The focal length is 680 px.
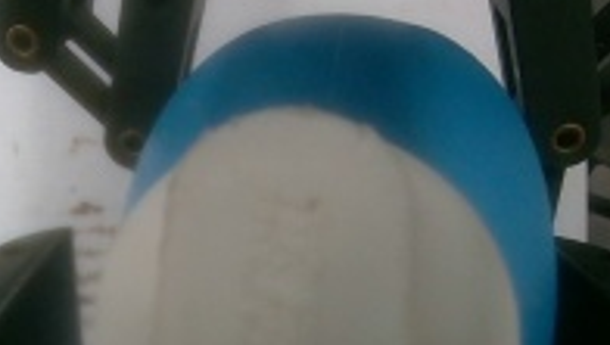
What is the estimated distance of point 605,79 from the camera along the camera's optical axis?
0.111 meters

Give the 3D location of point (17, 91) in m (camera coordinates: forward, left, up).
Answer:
(0.332, 0.144, 0.041)

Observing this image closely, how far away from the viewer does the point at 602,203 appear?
0.858m

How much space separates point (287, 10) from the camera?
0.339 meters

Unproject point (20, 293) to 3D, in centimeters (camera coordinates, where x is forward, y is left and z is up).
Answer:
(7.9, 3.5, -1.5)

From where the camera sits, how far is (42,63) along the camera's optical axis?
10.5 cm

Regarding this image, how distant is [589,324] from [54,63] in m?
0.085

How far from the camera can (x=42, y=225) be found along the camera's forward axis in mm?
323

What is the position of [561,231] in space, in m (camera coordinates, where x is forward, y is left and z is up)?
(0.327, -0.118, -0.028)

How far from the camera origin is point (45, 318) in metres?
0.086

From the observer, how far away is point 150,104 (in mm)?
107

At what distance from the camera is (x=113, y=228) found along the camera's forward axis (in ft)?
1.063

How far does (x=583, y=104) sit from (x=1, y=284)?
0.085 metres

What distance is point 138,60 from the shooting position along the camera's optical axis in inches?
4.09

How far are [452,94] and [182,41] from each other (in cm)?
4.9

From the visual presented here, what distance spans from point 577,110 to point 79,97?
0.257 feet
